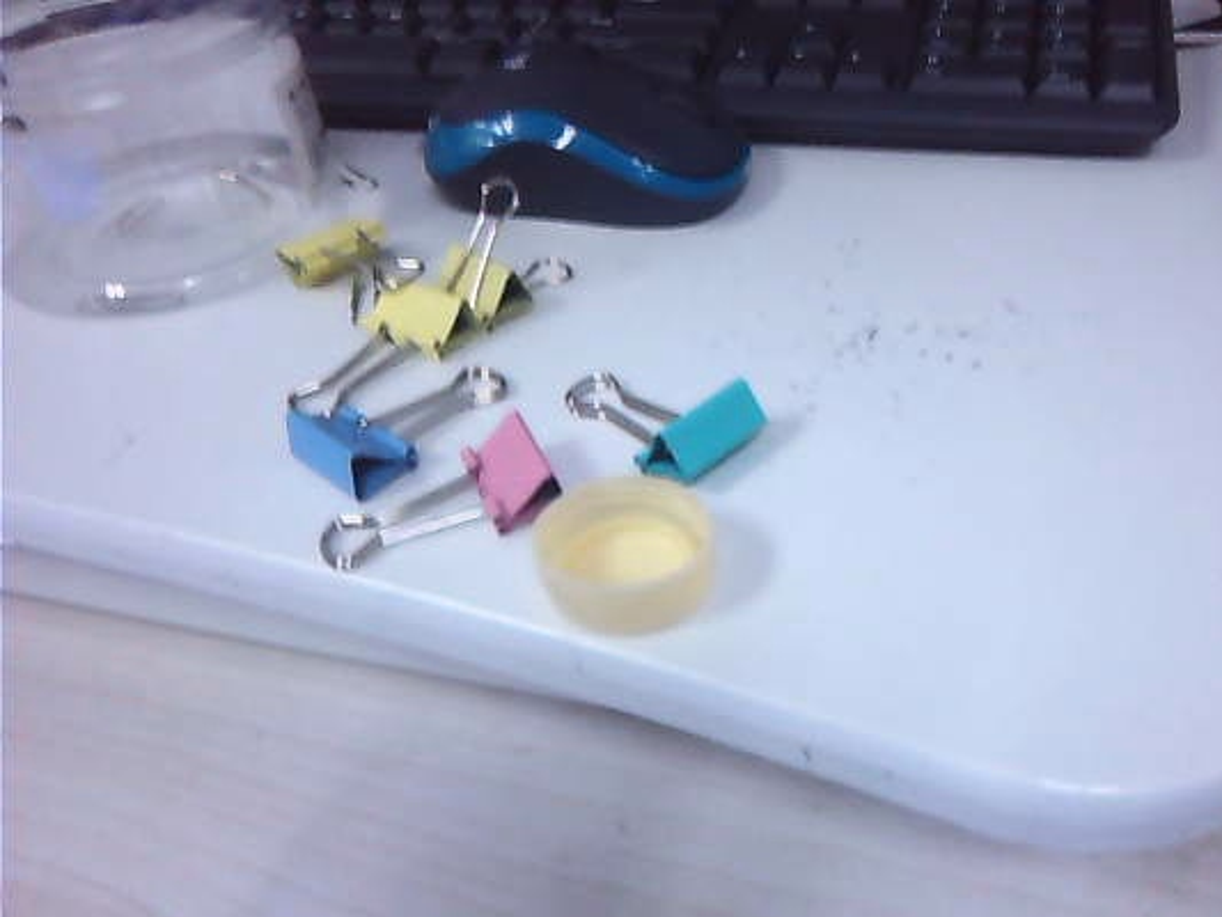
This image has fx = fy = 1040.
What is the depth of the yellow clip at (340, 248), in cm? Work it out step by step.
Real span ≈ 2.8 cm
Edges: (287, 270), (383, 231)
Span in pixels = √((383 - 287)² + (270 - 231)²) = 104 px
Distance from the camera = focal length · real span / span in pixels = 1040 · 2.8 / 104 = 28.0 cm
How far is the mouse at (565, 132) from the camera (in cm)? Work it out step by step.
Real span ≈ 9.3 cm
Edges: (432, 116), (749, 154)
Span in pixels = √((749 - 432)² + (154 - 116)²) = 319 px
Distance from the camera = focal length · real span / span in pixels = 1040 · 9.3 / 319 = 30.3 cm
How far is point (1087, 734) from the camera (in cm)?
17.2
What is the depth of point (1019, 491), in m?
0.22
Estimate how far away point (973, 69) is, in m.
0.33
